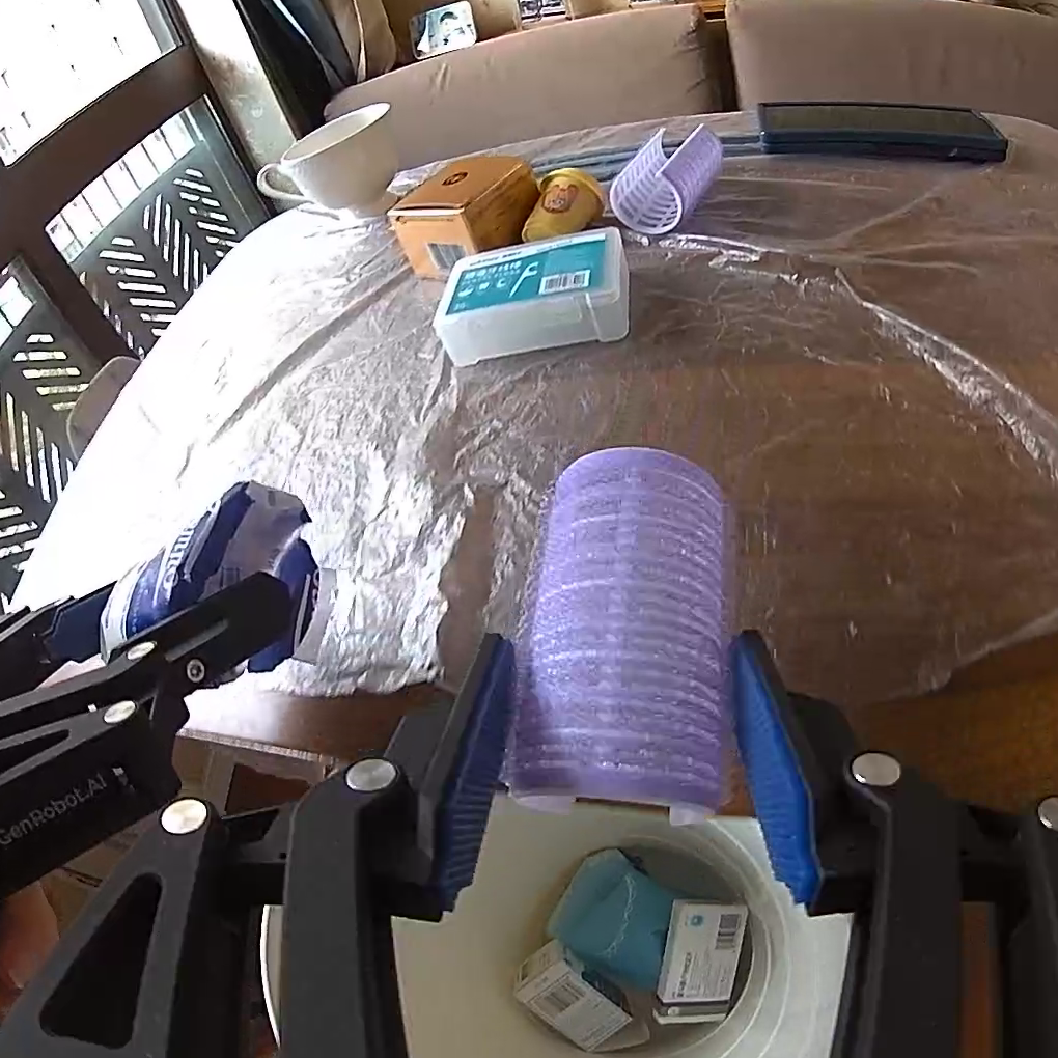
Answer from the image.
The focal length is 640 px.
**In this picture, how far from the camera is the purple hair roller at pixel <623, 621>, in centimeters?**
Roughly 11.4 centimeters.

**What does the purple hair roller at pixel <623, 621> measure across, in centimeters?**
Roughly 4.2 centimeters.

